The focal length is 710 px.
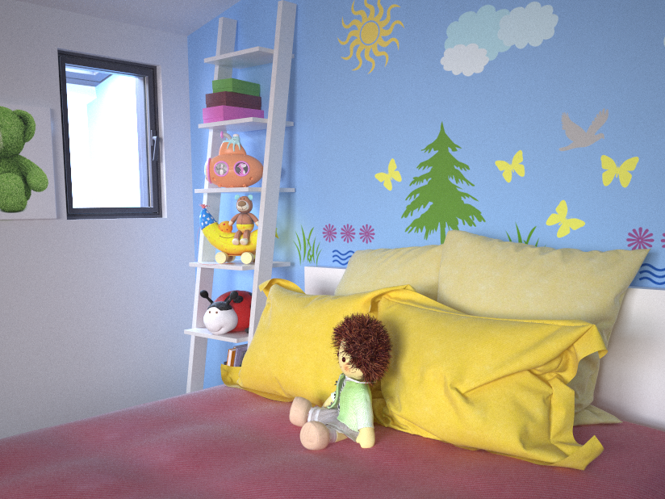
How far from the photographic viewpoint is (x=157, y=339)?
3338mm

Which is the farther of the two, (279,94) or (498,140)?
(279,94)

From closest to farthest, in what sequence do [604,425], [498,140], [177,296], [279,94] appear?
1. [604,425]
2. [498,140]
3. [279,94]
4. [177,296]

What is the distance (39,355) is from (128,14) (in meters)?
1.48

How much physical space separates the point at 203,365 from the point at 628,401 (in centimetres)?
176

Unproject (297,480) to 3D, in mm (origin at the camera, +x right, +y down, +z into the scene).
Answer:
(-74, 483, 1470)

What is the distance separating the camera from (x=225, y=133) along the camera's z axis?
117 inches

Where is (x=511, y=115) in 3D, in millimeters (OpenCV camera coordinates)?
(578, -430, 2339)

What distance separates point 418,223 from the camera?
2.60 meters

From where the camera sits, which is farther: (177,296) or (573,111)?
(177,296)

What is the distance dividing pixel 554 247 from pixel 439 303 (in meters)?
0.53

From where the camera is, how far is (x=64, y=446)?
1743 mm

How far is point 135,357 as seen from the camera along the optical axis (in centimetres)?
325

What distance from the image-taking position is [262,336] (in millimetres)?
2198

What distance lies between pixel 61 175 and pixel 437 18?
162 cm

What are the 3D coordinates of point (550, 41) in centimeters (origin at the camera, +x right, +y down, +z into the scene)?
(67, -64, 224)

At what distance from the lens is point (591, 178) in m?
2.17

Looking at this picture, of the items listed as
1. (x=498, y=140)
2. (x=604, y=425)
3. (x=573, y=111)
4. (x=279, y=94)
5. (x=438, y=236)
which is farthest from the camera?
(x=279, y=94)

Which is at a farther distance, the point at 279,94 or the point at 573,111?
the point at 279,94

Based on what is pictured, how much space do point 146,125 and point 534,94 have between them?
6.01 feet

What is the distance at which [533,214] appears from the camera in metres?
2.30

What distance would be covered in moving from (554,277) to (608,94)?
596 mm

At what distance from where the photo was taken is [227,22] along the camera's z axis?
313 centimetres
